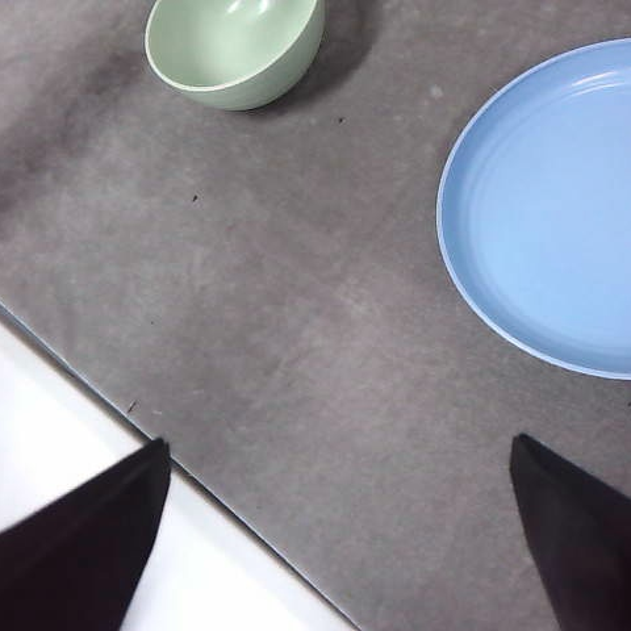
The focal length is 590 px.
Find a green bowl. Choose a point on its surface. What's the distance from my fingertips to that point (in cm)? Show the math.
Where the fingertips would meet: pixel (345, 455), depth ≈ 12.3 cm
Green bowl: pixel (232, 53), depth ≈ 48.3 cm
Ahead = object depth - fingertip depth = 48.3 - 12.3 = 36.0 cm
Right of the fingertips ≈ -8.9 cm
Down from the fingertips ≈ -24.1 cm
Distance = sqrt(ahead^2 + right^2 + down^2) = sqrt(36.0^2 + (-8.9)^2 + (-24.1)^2) = 44.2 cm
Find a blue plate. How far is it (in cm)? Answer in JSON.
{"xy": [594, 193], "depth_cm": 34.6}
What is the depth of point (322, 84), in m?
0.443
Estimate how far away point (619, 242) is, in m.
0.332
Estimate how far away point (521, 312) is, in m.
0.338
